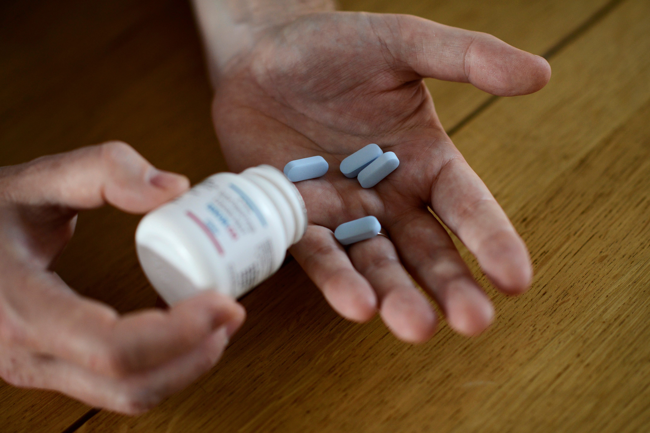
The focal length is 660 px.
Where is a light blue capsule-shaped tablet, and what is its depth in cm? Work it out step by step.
Pixel: (306, 169)
Edge pixels: (284, 173), (327, 164)
Size in pixels = √((327 − 284)² + (173 − 164)²) = 44 px
Actual size ≈ 1.8 cm
Depth = focal length × actual size ÷ size in pixels = 660 × 1.8 ÷ 44 = 27.0 cm
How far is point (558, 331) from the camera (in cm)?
23.7
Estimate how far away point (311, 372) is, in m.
0.240
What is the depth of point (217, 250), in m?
0.198
